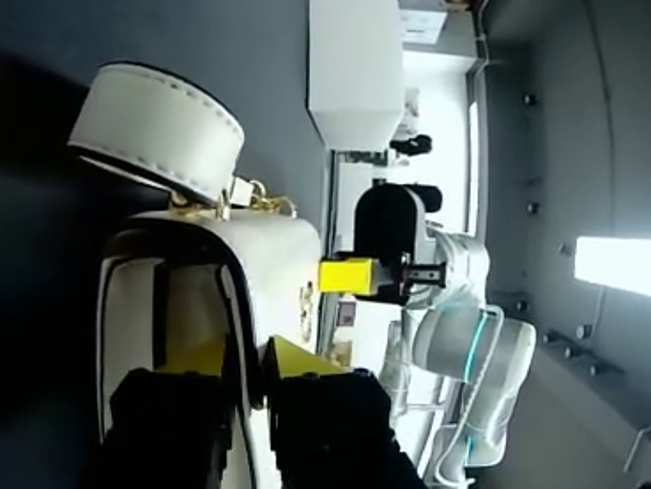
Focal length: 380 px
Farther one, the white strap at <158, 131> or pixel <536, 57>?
Of the white strap at <158, 131> and pixel <536, 57>, the one sitting further away is pixel <536, 57>.
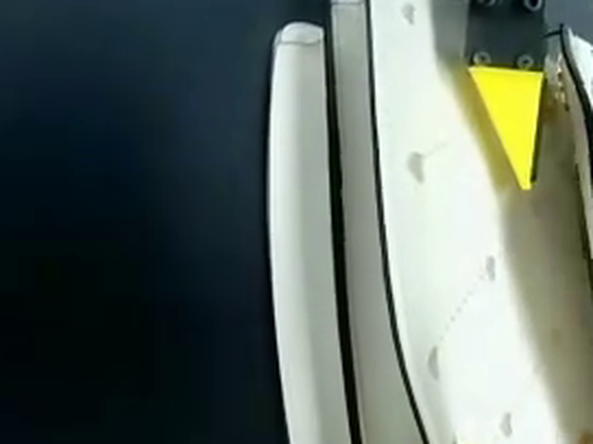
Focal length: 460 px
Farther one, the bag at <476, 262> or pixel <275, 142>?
Of the bag at <476, 262> and pixel <275, 142>, the one sitting further away is pixel <275, 142>.
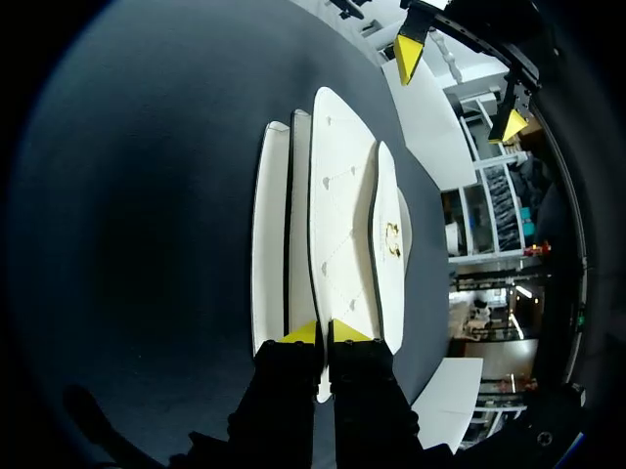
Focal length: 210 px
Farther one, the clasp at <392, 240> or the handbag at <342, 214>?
Of the clasp at <392, 240> and the handbag at <342, 214>, the one sitting further away is the clasp.
